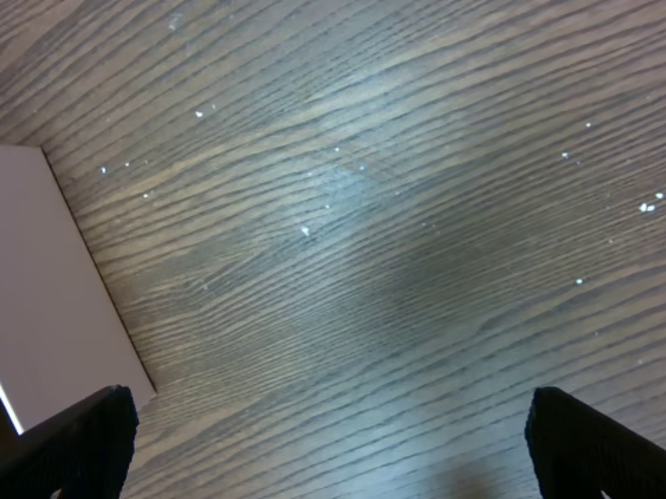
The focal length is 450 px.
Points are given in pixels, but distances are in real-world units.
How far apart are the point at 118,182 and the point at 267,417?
0.613 ft

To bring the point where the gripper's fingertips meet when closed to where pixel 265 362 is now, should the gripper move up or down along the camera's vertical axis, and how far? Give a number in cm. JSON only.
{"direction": "down", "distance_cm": 4.1}

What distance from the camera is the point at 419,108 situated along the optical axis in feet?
0.860

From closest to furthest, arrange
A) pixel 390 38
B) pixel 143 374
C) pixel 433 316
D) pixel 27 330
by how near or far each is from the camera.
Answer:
pixel 27 330 → pixel 390 38 → pixel 433 316 → pixel 143 374

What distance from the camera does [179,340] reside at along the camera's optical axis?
0.306 meters

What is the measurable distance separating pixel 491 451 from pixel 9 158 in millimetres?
351

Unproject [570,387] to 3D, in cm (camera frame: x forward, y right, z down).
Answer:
(27.7, 14.6, 8.5)

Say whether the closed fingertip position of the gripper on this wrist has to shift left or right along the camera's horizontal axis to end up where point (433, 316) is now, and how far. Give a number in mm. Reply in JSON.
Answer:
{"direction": "right", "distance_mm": 64}

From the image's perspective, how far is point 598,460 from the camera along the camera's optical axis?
71 millimetres

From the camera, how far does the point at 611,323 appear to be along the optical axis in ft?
0.879

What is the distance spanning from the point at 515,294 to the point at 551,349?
41 millimetres

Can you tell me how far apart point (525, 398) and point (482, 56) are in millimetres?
207

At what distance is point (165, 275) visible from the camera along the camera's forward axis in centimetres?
29.9

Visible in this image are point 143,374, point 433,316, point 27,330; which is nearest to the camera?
point 27,330

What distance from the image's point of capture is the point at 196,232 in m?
0.292

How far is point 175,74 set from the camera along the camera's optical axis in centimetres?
27.7

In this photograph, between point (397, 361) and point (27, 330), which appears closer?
point (27, 330)

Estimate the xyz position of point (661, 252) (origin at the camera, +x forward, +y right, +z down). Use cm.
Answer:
(25.8, 18.7, 0.2)

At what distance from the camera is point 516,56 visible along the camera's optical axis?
0.251 m

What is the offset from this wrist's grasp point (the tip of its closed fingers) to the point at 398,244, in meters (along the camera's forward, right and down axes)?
(0.181, 0.042, -0.037)

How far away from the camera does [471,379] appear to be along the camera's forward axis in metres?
0.284

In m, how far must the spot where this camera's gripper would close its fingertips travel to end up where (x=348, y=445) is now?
0.229

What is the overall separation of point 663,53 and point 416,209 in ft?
0.505

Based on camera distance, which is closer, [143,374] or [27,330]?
[27,330]

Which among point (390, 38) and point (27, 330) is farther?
point (390, 38)

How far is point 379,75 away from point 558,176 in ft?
0.388

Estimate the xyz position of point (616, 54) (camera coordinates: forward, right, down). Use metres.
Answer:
(0.245, 0.154, -0.106)
